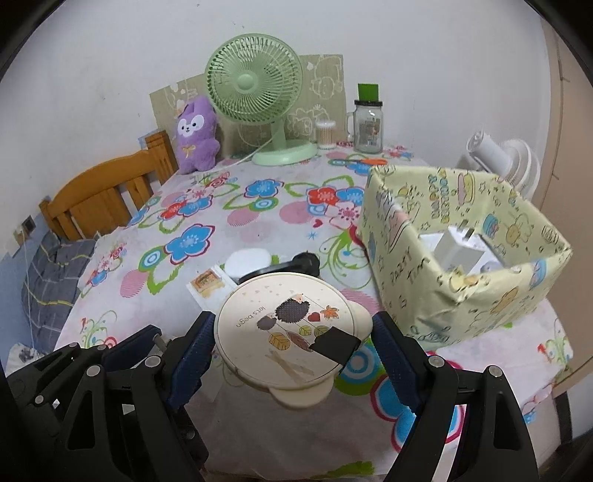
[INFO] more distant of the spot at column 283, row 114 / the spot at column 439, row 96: spot at column 439, row 96
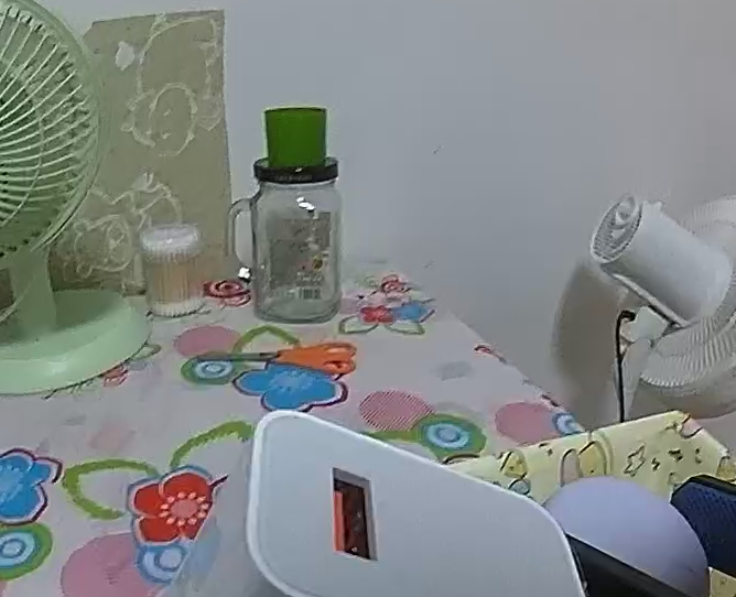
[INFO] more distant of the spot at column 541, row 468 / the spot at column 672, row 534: spot at column 541, row 468
